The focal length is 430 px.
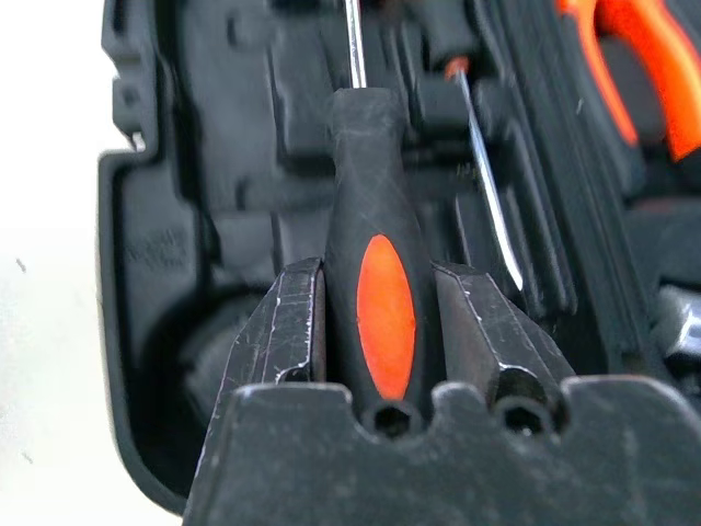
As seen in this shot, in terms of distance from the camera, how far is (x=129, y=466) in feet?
0.331

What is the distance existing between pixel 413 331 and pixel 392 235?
0.063ft

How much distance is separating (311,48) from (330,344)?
0.379ft

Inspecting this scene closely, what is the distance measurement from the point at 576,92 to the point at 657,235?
0.054 m

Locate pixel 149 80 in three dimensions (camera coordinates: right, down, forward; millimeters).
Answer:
(-61, -56, 135)

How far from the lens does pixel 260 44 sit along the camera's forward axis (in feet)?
0.526

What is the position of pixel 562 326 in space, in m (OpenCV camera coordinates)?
(0.066, 0.020, 0.132)

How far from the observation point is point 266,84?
0.507ft

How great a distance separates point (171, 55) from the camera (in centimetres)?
14.7

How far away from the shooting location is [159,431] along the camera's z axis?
110mm

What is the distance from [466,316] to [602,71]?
127 mm

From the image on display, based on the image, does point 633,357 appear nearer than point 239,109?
Yes

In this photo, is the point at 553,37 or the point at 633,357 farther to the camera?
the point at 553,37

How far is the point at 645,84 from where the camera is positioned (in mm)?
160

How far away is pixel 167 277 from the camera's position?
0.403 ft

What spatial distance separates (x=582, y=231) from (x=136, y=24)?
0.517 feet

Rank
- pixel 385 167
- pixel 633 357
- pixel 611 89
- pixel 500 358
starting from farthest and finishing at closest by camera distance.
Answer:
pixel 611 89 > pixel 633 357 > pixel 385 167 > pixel 500 358

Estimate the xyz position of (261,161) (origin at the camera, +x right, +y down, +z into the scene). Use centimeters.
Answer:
(-2.9, -3.3, 14.6)

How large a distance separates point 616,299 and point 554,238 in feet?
0.081

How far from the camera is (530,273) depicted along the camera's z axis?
0.135 metres

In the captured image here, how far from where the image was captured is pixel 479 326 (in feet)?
0.225

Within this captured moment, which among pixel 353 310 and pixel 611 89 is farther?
pixel 611 89

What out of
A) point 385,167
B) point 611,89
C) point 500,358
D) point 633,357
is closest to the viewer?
point 500,358
